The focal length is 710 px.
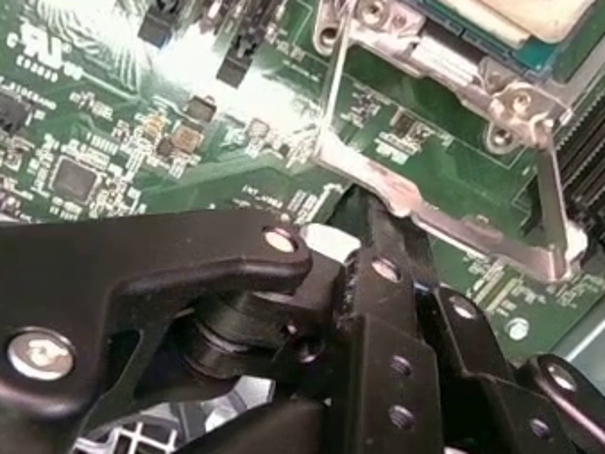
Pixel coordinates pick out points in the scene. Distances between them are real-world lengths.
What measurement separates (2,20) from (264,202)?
0.277ft

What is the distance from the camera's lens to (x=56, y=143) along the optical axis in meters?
0.206

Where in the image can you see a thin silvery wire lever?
[330,90]

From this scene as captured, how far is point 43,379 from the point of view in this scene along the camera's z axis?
6.7 cm

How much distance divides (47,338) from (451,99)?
0.147 metres

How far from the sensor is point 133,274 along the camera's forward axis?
0.089m

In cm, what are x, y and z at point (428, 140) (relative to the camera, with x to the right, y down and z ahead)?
(3.6, -2.4, 20.0)

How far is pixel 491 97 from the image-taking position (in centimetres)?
18.8

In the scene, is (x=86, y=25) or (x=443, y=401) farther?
(x=86, y=25)

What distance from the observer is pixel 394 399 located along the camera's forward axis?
84mm

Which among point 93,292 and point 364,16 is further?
point 364,16

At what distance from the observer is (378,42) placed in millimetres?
181

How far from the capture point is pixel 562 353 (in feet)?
0.763

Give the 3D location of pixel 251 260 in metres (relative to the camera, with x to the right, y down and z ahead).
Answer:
(-0.008, 0.005, 0.108)

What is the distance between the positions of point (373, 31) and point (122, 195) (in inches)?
3.47

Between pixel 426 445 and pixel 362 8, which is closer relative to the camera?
pixel 426 445

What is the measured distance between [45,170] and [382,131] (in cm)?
9.8

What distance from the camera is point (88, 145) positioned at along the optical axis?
206 mm
